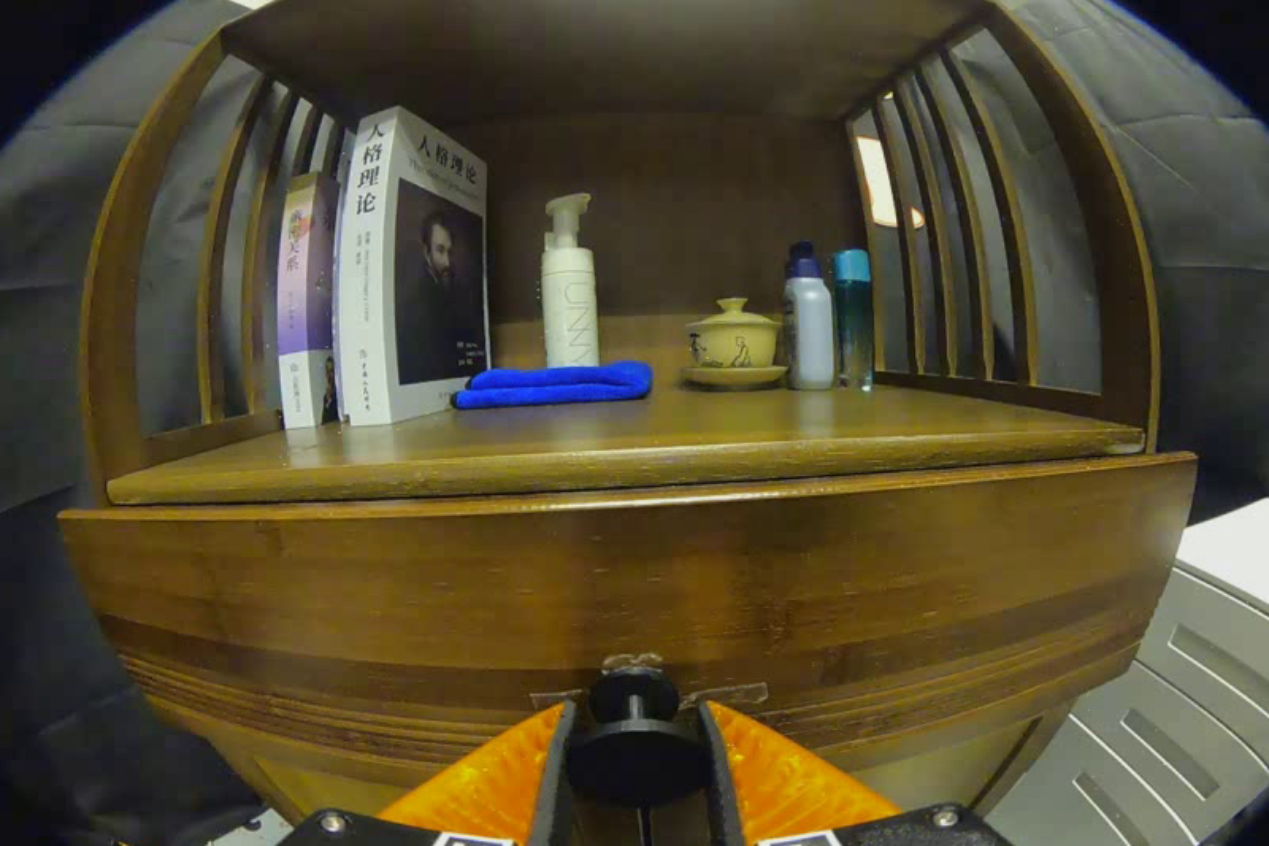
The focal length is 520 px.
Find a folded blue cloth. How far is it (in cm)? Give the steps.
Position in the image: (554, 384)
Endpoints: (461, 390), (651, 379)
Apparent size = √((651 - 461)² + (390 - 379)²) = 190 px
Physical size ≈ 13.9 cm
Distance from the camera = focal length · physical size / apparent size = 520 · 13.9 / 190 = 38.0 cm
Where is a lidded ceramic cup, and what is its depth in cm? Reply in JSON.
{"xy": [735, 337], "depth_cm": 38.2}
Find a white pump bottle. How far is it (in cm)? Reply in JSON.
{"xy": [568, 286], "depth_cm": 38.1}
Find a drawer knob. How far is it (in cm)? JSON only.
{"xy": [635, 746], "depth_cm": 11.3}
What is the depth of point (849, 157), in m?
0.437
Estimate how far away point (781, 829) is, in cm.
7.3
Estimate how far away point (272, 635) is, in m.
0.148
